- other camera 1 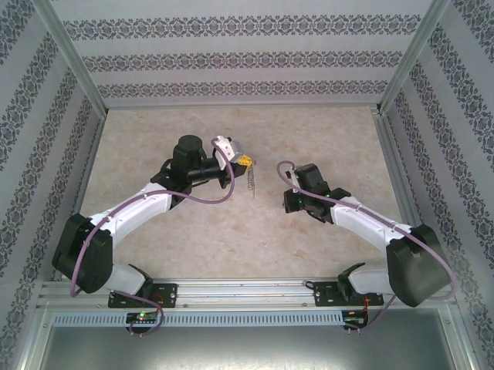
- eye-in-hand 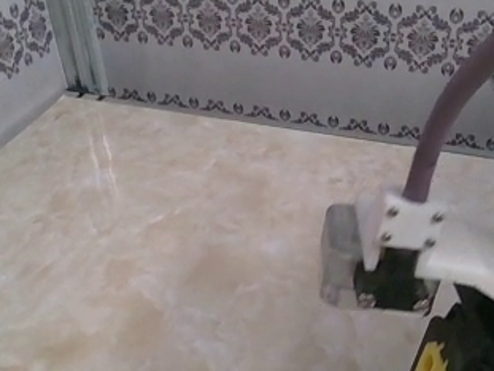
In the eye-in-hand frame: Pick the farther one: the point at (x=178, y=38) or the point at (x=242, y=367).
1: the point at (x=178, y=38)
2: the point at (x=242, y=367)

1

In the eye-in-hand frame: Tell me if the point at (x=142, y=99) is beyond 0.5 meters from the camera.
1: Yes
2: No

1

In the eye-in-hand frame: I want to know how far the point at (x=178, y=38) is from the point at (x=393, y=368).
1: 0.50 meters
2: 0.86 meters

1

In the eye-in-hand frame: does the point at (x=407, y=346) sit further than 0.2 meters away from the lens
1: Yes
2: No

1

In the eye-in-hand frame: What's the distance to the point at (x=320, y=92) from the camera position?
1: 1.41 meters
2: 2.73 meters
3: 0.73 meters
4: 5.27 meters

3

